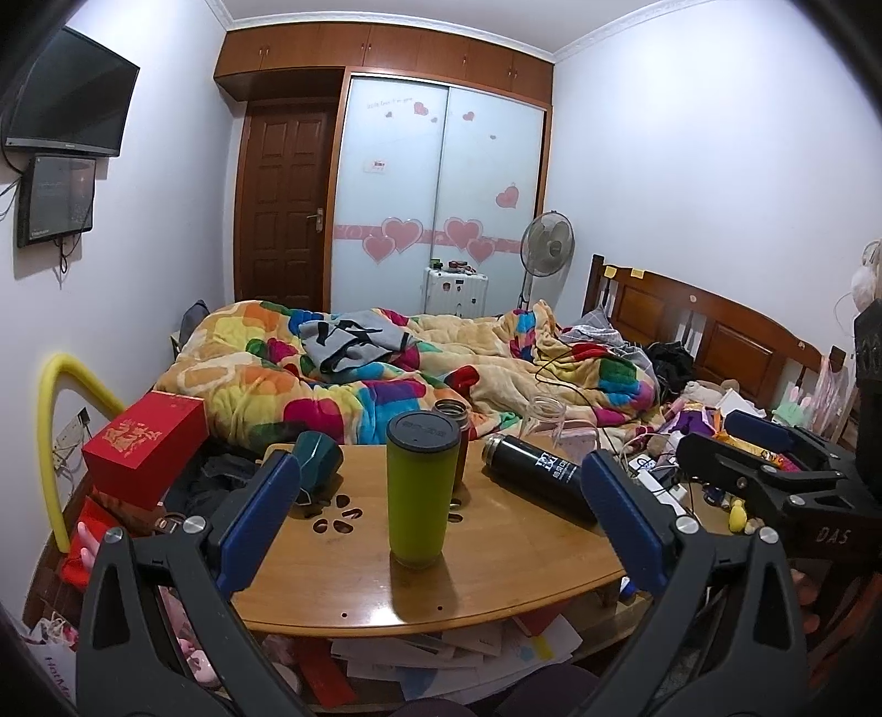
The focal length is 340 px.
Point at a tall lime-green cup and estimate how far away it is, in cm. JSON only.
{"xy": [420, 439], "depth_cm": 27.5}
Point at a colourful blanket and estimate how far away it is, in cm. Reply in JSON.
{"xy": [262, 389], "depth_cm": 67.2}
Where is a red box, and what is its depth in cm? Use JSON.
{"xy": [163, 447], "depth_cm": 42.4}
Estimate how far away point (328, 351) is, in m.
0.947
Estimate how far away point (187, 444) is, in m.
0.513
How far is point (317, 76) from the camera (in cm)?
171.7
